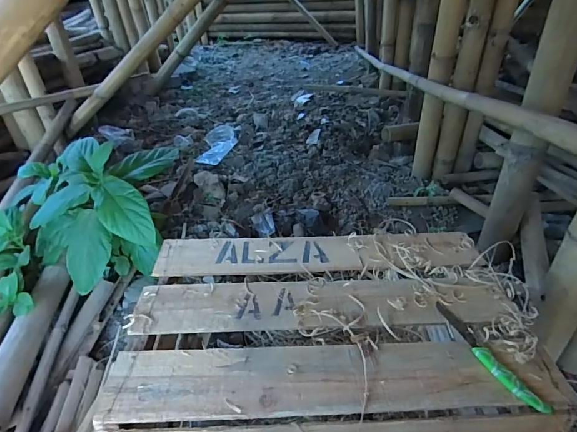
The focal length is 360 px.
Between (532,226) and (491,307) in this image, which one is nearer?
(491,307)

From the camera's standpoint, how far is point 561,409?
17.04 inches

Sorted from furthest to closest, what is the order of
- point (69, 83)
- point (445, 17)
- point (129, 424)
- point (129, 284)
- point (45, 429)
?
1. point (69, 83)
2. point (445, 17)
3. point (129, 284)
4. point (45, 429)
5. point (129, 424)

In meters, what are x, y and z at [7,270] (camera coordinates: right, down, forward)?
(-0.767, 0.149, 0.975)

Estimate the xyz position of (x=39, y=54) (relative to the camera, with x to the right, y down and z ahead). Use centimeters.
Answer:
(-120.8, -78.5, 173.4)

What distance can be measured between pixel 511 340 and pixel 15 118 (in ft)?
6.015

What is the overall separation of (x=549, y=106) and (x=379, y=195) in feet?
2.124

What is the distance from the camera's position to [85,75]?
2043mm

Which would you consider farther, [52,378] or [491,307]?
[52,378]

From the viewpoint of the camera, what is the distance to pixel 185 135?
1.913 meters

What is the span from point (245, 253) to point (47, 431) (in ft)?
1.859

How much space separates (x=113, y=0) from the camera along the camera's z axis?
2148 mm

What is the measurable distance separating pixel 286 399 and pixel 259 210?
1003 mm

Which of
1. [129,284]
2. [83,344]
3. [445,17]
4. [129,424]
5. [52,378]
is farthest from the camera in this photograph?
[445,17]

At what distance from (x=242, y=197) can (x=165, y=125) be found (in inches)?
31.59

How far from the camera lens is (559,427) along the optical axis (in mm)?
436

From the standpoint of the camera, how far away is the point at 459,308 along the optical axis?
0.555m

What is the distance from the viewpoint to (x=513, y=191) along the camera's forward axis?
3.524 ft

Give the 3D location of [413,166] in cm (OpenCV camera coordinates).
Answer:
(55.6, -22.1, 161.2)

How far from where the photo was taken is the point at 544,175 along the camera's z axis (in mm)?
1245

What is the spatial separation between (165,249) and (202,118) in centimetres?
154.8

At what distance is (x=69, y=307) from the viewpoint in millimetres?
946

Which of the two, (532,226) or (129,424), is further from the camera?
(532,226)
